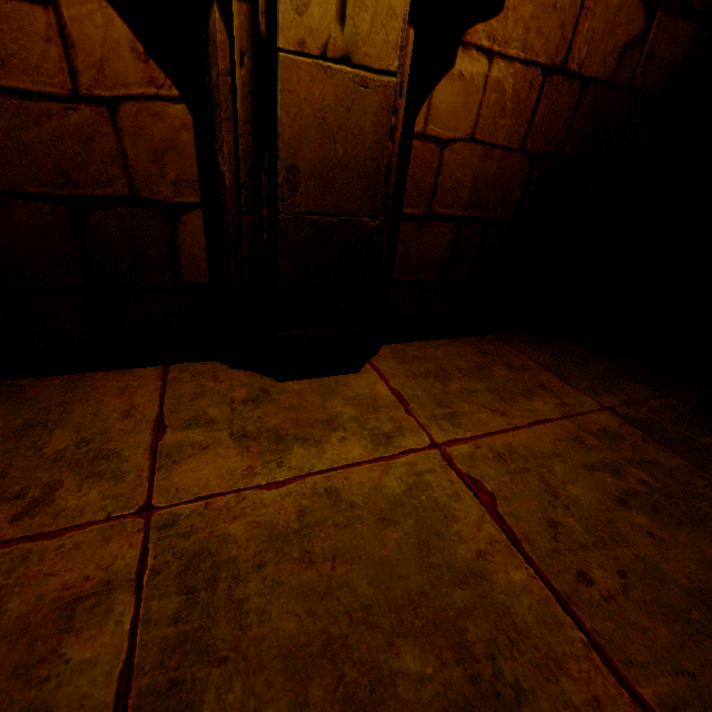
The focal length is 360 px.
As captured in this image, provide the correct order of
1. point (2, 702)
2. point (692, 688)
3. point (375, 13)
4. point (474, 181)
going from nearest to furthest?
point (2, 702) → point (692, 688) → point (375, 13) → point (474, 181)

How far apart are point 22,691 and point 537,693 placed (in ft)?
3.71

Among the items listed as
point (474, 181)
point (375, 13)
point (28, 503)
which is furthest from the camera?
point (474, 181)

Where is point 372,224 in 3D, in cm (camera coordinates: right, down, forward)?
(7, -59, 161)

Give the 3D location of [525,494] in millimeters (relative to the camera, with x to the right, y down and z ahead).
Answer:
(643, 525, 1350)

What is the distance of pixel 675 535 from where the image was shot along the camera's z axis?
1254mm

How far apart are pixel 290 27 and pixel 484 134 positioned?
116 centimetres

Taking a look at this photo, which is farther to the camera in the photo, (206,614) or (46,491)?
(46,491)

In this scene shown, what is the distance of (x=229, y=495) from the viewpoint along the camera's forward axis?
1.22 m

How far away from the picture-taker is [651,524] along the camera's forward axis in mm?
1286

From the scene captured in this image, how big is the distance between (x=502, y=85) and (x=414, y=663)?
2396mm

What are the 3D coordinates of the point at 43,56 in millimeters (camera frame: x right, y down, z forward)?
(-1056, -1015, 1205)

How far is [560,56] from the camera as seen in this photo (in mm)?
1838

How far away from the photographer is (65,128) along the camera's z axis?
1.31 metres

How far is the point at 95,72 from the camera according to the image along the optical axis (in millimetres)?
1265

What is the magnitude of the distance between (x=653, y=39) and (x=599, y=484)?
8.01 feet

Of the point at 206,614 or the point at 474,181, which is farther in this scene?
the point at 474,181

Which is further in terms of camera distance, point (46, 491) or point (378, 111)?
point (378, 111)

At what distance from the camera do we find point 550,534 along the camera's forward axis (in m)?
1.21

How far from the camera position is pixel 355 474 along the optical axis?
53.3 inches

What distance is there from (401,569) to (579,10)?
8.63 ft

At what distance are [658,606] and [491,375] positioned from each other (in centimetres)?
125

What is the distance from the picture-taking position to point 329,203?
1.49 m
